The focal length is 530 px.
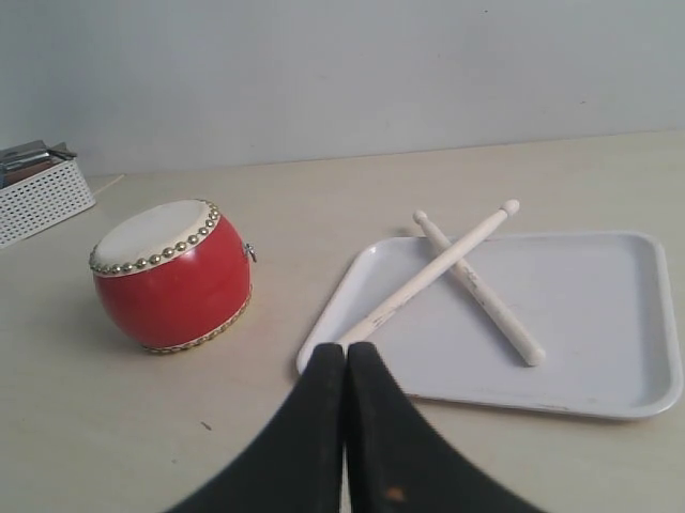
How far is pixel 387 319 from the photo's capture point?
44.2 cm

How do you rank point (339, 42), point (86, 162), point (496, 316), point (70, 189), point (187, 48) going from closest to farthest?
point (496, 316)
point (339, 42)
point (187, 48)
point (70, 189)
point (86, 162)

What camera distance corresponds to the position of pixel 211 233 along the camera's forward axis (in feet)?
1.533

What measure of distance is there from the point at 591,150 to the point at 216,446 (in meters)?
0.501

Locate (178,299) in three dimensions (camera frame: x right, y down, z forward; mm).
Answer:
(-137, 55, 448)

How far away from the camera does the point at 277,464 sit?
0.234 ft

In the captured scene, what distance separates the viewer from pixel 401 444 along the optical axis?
0.076 meters

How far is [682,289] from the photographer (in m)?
0.387

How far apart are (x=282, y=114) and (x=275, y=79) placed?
0.055 meters

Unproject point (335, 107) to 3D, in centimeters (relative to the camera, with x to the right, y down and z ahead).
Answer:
(-0.7, -18.1, 74.5)

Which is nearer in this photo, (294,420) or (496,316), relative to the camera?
(294,420)

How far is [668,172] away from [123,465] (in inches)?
21.66

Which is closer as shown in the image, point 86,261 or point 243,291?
point 243,291

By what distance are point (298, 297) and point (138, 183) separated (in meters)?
0.589

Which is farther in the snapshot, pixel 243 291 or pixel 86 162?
pixel 86 162

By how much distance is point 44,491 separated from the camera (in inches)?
15.47

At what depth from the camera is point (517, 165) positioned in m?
0.623

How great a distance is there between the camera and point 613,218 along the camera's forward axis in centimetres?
48.2

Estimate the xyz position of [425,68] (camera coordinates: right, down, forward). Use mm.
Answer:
(105, -206, 656)

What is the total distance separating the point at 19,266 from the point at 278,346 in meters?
0.537

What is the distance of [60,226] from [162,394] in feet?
1.865

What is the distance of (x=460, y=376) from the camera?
1.225 ft

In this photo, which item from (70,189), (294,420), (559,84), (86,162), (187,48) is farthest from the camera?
(86,162)
